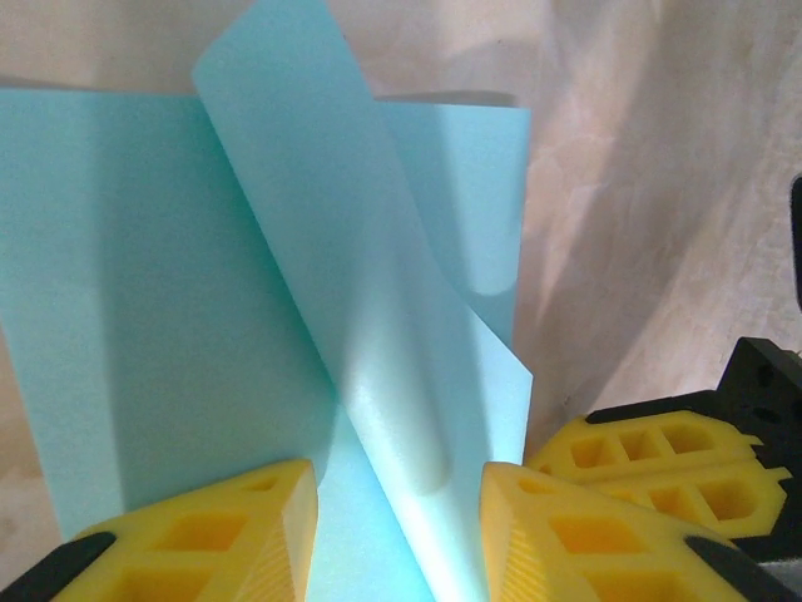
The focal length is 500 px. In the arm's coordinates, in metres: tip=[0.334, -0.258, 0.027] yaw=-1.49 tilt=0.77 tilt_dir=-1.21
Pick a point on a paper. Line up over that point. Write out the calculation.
Paper: pixel (432, 389)
Going straight down, the gripper lands at: (396, 485)
Gap right in the picture ≈ 0.006 m
Gap up in the picture ≈ 0.020 m
Picture right, in the arm's axes = (cos(yaw), sin(yaw)) = (cos(-1.49), sin(-1.49)) = (0.081, -0.997)
Picture up, in the arm's axes = (-sin(yaw), cos(yaw)) = (0.997, 0.081)
Move = gap right * picture right + gap up * picture up = 0.006 * (0.081, -0.997) + 0.020 * (0.997, 0.081) = (0.020, -0.004) m
Target = tip + move = (0.334, -0.258) + (0.020, -0.004) = (0.354, -0.262) m
Distance to move = sqrt(0.020^2 + (-0.004)^2) = 0.02040 m
Lined up before the move (within 0.02 m)? 0.02040 >= 0.02, so no
